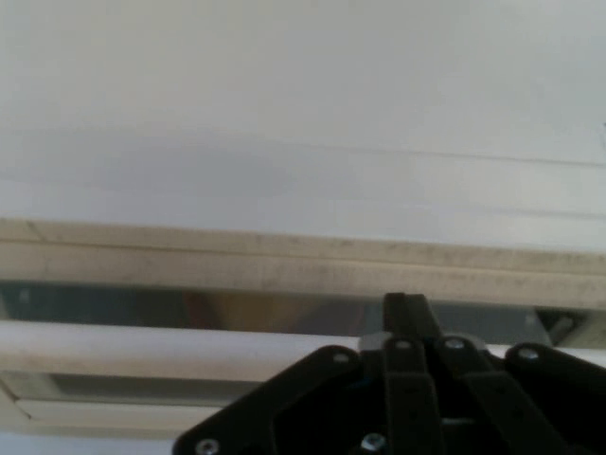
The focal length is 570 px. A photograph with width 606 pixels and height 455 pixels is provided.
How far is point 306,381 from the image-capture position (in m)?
0.12

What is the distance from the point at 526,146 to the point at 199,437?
10.65 inches

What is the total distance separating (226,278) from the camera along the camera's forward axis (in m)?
0.29

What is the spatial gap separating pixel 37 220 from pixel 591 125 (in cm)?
30.0

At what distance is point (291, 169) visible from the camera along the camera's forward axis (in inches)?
11.58

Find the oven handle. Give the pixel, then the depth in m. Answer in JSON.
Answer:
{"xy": [141, 349], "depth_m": 0.251}

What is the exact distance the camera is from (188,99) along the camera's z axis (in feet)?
1.04

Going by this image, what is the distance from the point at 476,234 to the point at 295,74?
5.54 inches

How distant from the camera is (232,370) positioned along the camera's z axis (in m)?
0.26

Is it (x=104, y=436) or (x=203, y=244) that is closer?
(x=203, y=244)

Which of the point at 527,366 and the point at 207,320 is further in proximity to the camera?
the point at 207,320

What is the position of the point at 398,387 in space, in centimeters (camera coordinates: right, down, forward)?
(1.8, 3.1, 11.2)

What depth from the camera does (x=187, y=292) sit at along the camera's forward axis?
302 mm

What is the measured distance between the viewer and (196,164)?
290mm

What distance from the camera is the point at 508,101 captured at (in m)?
0.34

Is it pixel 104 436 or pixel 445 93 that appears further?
pixel 104 436

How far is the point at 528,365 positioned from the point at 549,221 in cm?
17.9

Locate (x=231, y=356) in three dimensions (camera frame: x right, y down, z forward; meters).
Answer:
(-0.032, 0.058, 0.256)
